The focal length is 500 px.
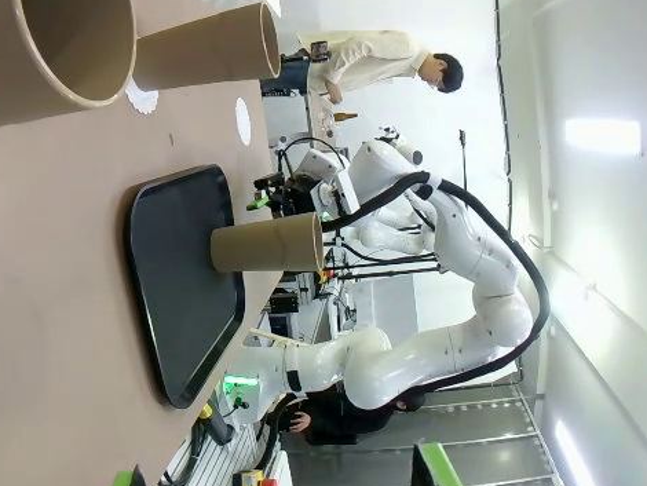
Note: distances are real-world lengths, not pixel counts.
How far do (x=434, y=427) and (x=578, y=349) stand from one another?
1.431 m

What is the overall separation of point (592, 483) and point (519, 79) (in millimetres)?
3162

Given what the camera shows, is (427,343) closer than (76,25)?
No

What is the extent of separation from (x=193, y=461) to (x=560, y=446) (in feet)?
11.548

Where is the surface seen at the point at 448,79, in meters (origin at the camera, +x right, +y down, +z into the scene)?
(0.653, -0.855, 2.451)

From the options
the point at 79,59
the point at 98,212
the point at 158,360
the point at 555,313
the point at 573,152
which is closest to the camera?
the point at 79,59

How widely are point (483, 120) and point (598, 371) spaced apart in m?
2.034

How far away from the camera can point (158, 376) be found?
0.508 m

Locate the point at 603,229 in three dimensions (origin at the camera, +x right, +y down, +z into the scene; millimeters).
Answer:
(1836, -116, 2911)

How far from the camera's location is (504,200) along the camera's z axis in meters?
4.013

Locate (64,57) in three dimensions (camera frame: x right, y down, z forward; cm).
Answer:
(-11.6, -8.7, 19.5)

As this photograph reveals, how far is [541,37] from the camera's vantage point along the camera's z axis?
11.634 feet

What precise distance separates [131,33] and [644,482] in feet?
10.184

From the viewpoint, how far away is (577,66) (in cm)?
303.5

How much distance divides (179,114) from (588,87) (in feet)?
10.384

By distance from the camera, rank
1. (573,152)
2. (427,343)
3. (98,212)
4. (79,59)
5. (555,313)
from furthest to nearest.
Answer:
(555,313)
(573,152)
(427,343)
(98,212)
(79,59)

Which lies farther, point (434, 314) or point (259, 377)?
point (434, 314)

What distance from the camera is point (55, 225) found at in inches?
14.11

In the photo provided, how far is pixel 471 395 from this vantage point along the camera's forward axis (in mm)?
4239

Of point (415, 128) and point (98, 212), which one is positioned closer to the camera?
point (98, 212)

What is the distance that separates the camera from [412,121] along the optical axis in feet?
11.734

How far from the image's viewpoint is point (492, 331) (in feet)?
3.172

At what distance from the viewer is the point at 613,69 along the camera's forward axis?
8.351 feet
